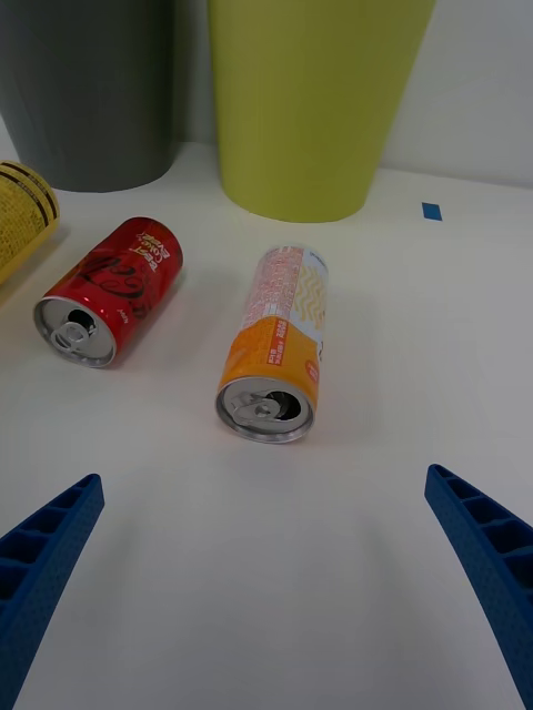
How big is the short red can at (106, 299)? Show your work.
True size: about 11.1 cm
Edges: (55, 350), (172, 234)
Size in pixels = sqrt((172 - 55)^2 + (350 - 234)^2) = 165 px
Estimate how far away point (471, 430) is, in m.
0.262
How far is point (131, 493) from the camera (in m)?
0.216
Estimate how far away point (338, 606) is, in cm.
18.8
